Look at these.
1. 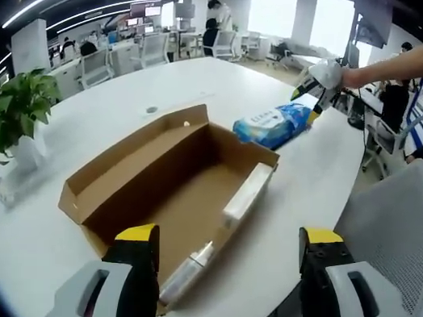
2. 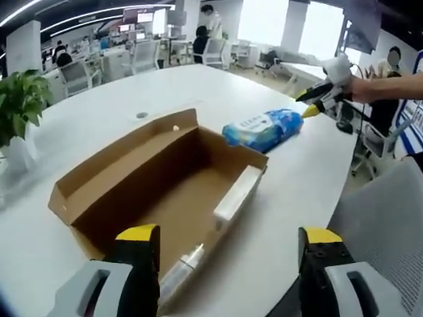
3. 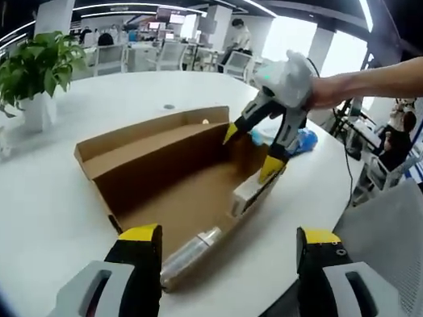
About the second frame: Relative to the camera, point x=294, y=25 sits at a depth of three hundred twenty-seven centimetres.
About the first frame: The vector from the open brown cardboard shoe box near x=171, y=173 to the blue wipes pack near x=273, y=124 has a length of twenty-five centimetres.
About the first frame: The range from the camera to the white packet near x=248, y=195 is twenty-four centimetres.
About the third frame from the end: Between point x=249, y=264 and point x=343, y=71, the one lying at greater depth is point x=343, y=71.
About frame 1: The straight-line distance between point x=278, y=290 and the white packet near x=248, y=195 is sixteen centimetres.
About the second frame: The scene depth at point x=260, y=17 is three hundred seventy-four centimetres.
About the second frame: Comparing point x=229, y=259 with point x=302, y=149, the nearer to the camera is point x=229, y=259.
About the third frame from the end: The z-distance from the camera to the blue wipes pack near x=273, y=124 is thirty-seven centimetres.
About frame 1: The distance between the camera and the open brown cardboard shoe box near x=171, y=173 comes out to thirty centimetres.
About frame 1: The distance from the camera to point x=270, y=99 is sixty-two centimetres.
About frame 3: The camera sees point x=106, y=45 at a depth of one hundred fifty-eight centimetres.
